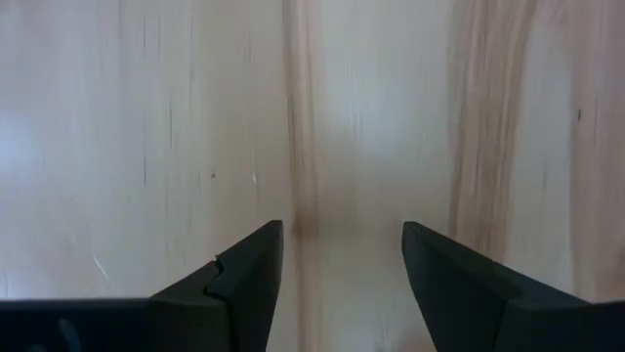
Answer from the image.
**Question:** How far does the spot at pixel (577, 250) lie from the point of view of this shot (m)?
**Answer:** Approximately 0.117 metres.

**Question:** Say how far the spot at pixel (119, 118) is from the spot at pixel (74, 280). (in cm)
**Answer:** Approximately 6.3 centimetres.

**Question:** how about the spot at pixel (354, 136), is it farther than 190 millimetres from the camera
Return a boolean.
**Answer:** False

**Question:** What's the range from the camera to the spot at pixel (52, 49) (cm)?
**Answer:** Approximately 11.4 centimetres.

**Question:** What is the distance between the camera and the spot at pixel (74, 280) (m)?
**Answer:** Approximately 0.118 metres.

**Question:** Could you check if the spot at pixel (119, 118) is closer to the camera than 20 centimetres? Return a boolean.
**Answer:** True

